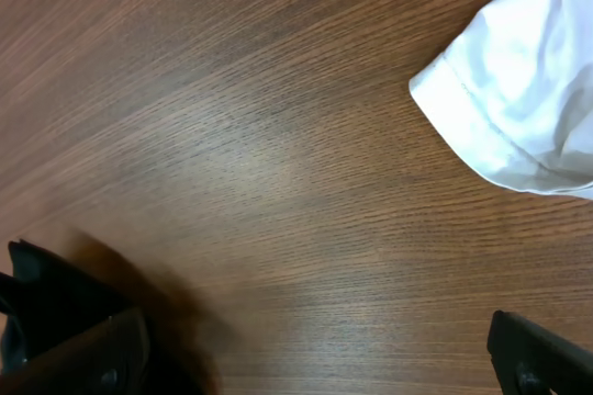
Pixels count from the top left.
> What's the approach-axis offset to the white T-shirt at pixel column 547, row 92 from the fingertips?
9.4 centimeters
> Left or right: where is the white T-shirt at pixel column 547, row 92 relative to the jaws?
Right
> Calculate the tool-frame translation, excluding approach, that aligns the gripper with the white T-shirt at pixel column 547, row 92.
Right by 10.0 centimeters and up by 4.8 centimeters
